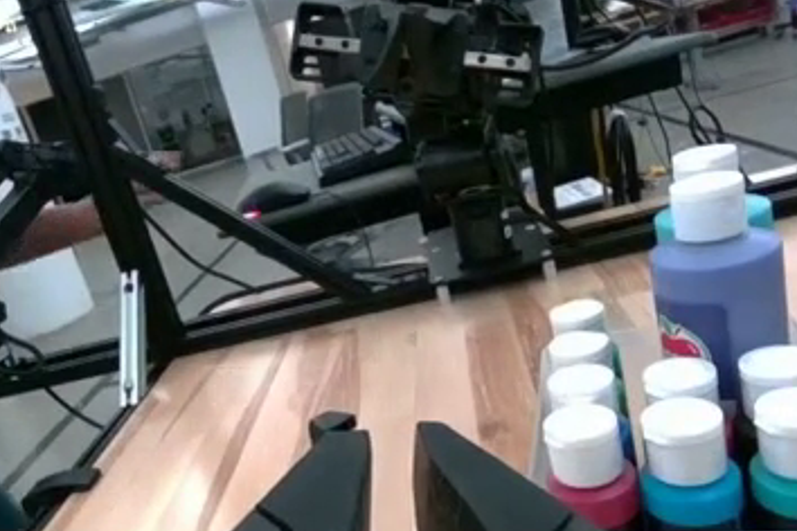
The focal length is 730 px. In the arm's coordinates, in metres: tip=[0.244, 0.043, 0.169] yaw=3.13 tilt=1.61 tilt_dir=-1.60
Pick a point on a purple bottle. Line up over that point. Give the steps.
Purple bottle: pixel (721, 286)
Spot straight below the gripper: below the image
Offset right in the image ≈ 0.134 m
Offset up in the image ≈ 0.179 m
Image right, in the arm's axes = (cos(yaw), sin(yaw)) = (cos(3.13), sin(3.13)) = (-1.000, 0.012)
Image up, in the arm's axes = (-sin(yaw), cos(yaw)) = (-0.012, -1.000)
Move = offset right * image right + offset up * image up = 0.134 * (-1.000, 0.012) + 0.179 * (-0.012, -1.000) = (-0.136, -0.177) m
Target = tip + move = (0.244, 0.043) + (-0.136, -0.177) = (0.108, -0.134) m
Distance to move = sqrt((-0.136)^2 + (-0.177)^2) = 0.223 m
Lined up already (within 0.02 m)? 0.223 >= 0.02, so no
